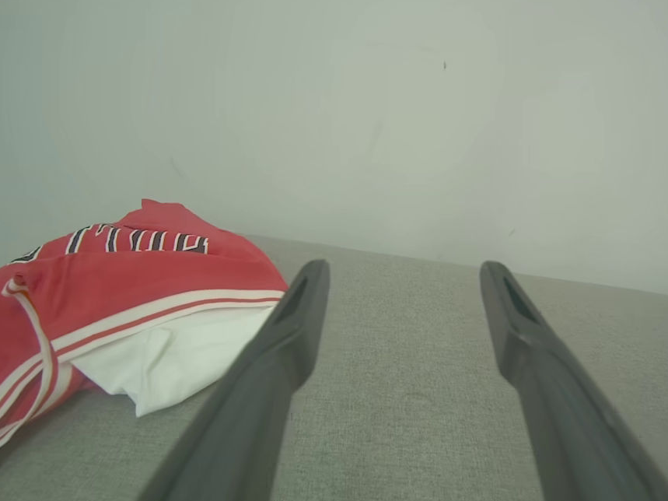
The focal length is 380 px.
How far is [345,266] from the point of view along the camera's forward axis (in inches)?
17.32

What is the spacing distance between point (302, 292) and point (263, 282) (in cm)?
24.2

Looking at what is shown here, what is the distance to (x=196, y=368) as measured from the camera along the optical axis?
0.261m

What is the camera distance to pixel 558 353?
0.225 ft

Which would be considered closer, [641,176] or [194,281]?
[194,281]

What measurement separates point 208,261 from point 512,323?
278 mm

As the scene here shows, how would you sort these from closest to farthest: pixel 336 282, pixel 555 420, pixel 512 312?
pixel 555 420
pixel 512 312
pixel 336 282

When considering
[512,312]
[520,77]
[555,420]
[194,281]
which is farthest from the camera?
[520,77]

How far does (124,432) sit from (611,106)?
0.723 metres

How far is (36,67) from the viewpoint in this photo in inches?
24.57

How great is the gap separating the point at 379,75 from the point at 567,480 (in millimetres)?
595

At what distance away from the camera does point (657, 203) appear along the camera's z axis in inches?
22.83

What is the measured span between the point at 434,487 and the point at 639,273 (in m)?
0.677

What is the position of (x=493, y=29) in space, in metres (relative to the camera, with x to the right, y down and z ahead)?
(0.231, -0.323, 0.522)

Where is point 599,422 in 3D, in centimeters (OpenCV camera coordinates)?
(4.4, 2.9, 5.5)

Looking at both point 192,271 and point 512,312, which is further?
point 192,271

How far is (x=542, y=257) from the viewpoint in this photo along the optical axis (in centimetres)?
64.3

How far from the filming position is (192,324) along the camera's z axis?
10.98 inches

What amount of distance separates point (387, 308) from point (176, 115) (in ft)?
1.570

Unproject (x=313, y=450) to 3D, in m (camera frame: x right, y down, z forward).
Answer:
(-0.012, 0.123, 0.230)

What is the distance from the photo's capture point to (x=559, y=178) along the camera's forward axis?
58.8 cm

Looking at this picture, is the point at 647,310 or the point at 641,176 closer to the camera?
the point at 647,310

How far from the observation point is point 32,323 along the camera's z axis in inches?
9.89
